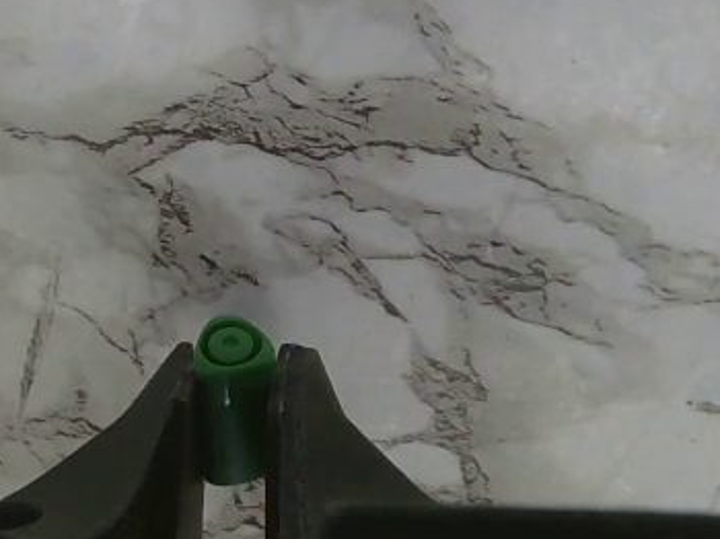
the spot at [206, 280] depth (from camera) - 15.7 cm.
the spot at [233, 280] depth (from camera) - 15.8 cm.
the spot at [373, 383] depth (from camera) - 16.9 cm.
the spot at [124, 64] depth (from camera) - 14.1 cm.
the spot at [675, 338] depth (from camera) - 17.3 cm.
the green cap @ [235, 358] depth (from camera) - 11.8 cm.
